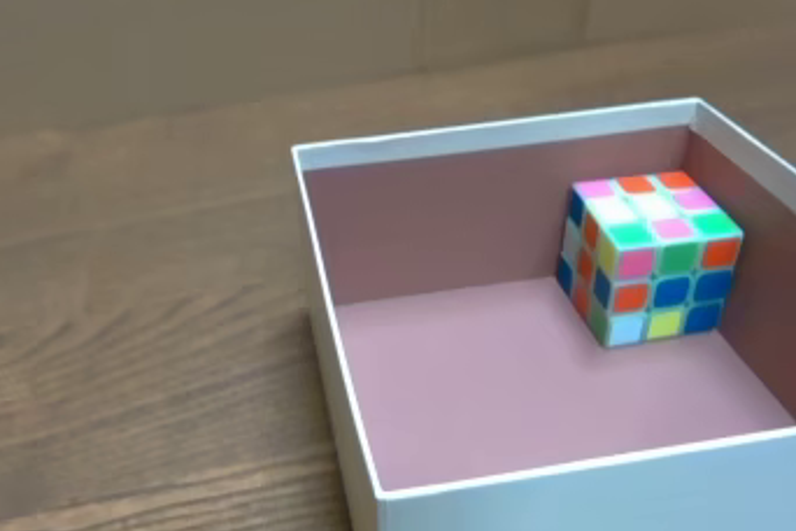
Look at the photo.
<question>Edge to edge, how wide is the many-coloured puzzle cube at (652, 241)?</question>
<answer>The many-coloured puzzle cube at (652, 241) is roughly 3.2 in across.</answer>
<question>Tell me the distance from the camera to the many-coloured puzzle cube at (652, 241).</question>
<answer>The image puts the many-coloured puzzle cube at (652, 241) at a depth of 12.4 in.</answer>
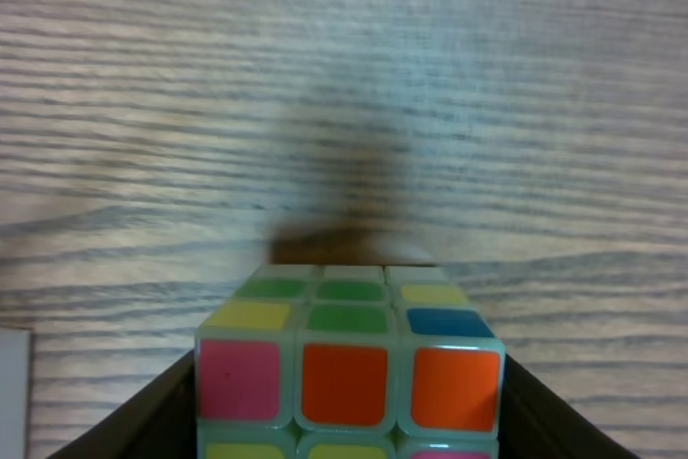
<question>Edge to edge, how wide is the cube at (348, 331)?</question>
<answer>The cube at (348, 331) is roughly 0.7 in across.</answer>
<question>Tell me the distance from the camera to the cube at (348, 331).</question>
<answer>The image puts the cube at (348, 331) at a depth of 3.1 in.</answer>
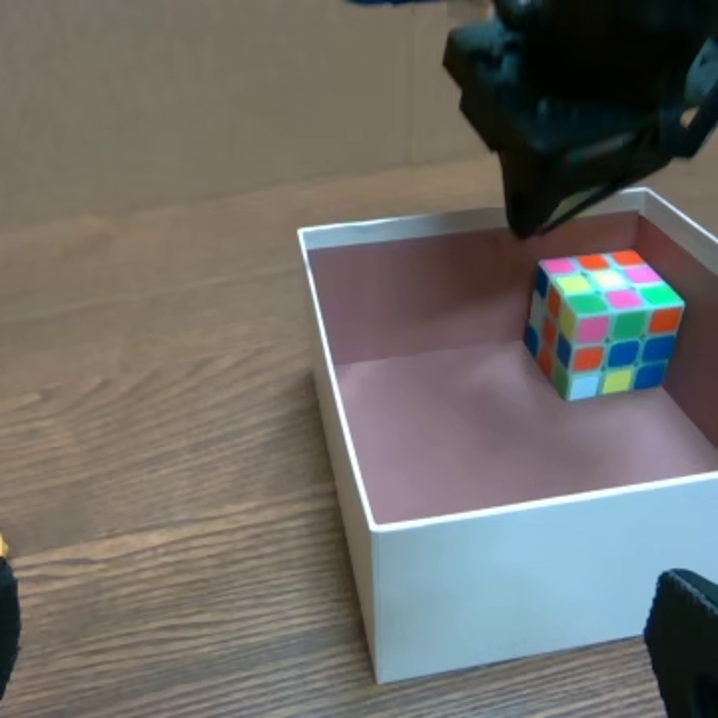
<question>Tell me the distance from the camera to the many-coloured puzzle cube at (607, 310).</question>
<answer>The image puts the many-coloured puzzle cube at (607, 310) at a depth of 12.4 in.</answer>
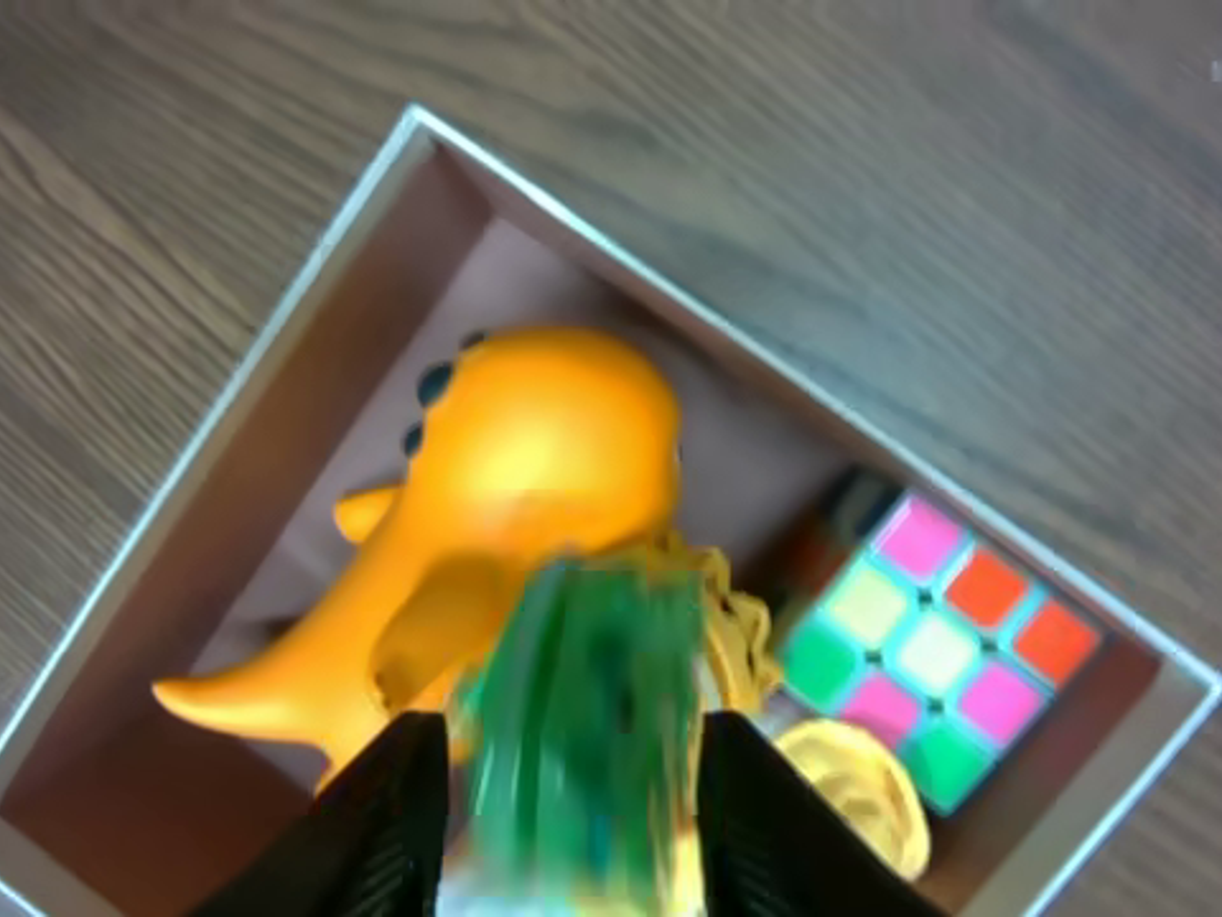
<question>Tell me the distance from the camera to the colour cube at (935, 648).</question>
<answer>The image puts the colour cube at (935, 648) at a depth of 7.4 in.</answer>
